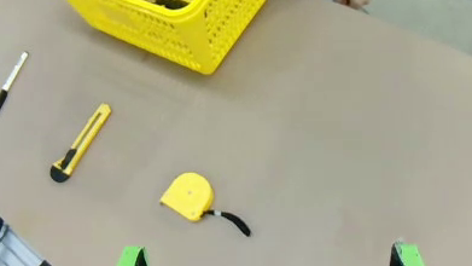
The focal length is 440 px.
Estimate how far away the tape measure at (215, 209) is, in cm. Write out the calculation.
Real size ≈ 12.2 cm
Opposite edges: (172, 183), (250, 231)
Size in the image = √((250 - 172)² + (231 - 183)²) = 92 px
Depth = focal length × real size / size in the image = 440 × 12.2 / 92 = 58.3 cm
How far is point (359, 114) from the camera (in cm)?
62.0
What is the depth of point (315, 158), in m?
0.60
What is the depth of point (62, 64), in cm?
73.4
